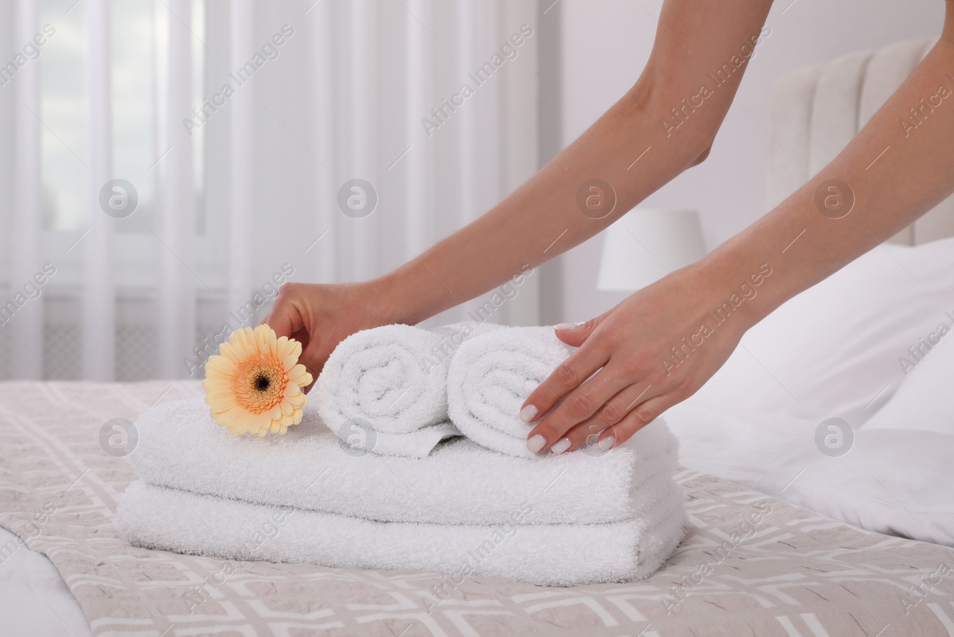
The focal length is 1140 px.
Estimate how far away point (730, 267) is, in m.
0.76
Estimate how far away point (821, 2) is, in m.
1.87
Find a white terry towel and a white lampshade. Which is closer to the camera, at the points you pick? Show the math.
White terry towel: at (405, 539), depth ≈ 77.4 cm
White lampshade: at (649, 248), depth ≈ 210.1 cm
Depths: 77.4 < 210.1
Closer: white terry towel
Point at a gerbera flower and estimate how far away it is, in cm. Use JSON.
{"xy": [257, 382], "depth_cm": 81.2}
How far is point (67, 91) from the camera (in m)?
2.33
